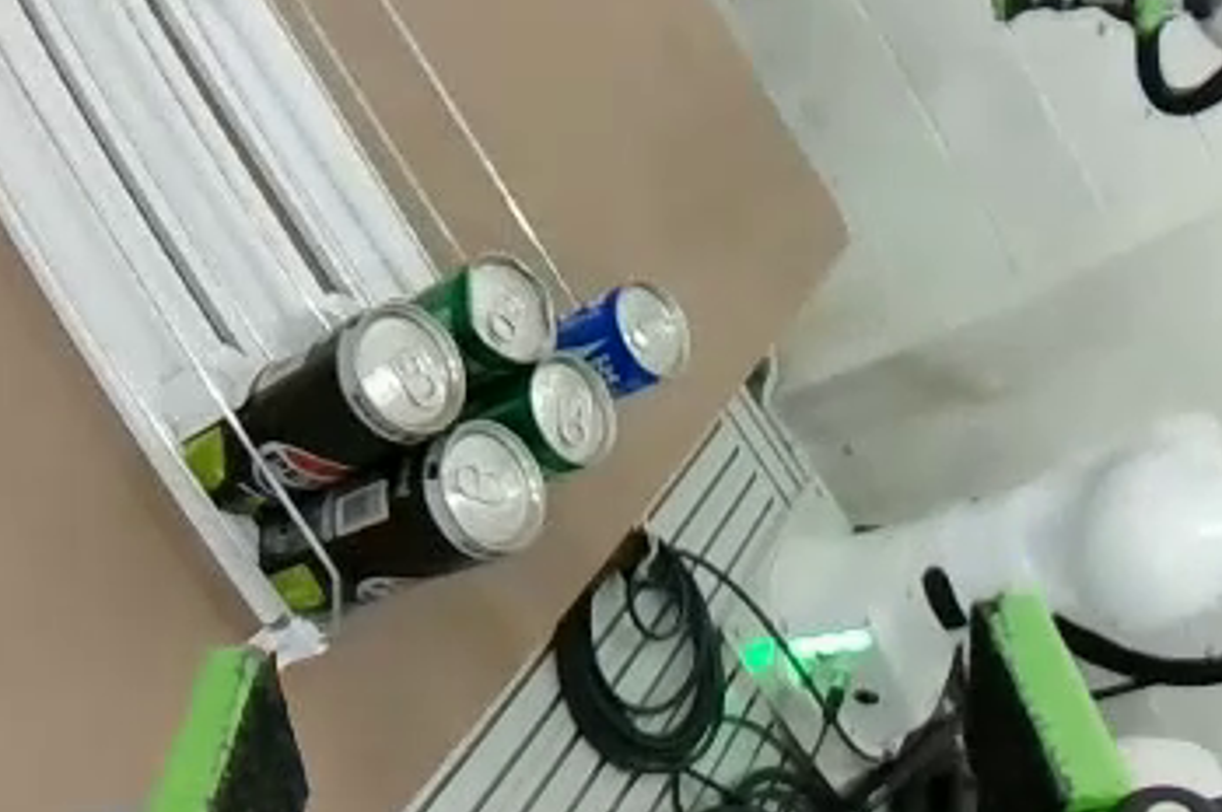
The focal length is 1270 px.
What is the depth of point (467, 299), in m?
0.53
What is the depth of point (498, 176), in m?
0.79
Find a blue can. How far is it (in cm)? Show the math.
Location: (635, 334)
Opposite edges: (603, 295), (649, 386)
Apparent span = √((649 − 603)² + (386 − 295)²) = 102 px
Real span ≈ 4.8 cm
Distance from the camera = focal length × real span ÷ apparent span = 1270 × 4.8 ÷ 102 = 59.8 cm
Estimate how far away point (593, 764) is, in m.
0.86
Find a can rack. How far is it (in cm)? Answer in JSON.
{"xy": [173, 141], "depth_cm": 60.1}
